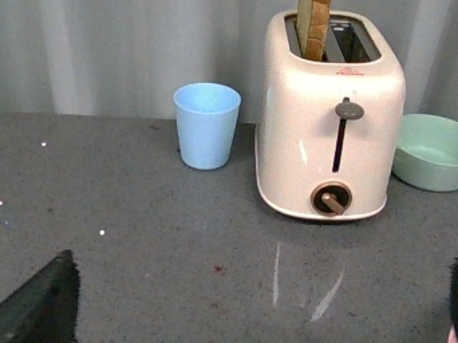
Edge to edge, the toaster spans 13 cm.
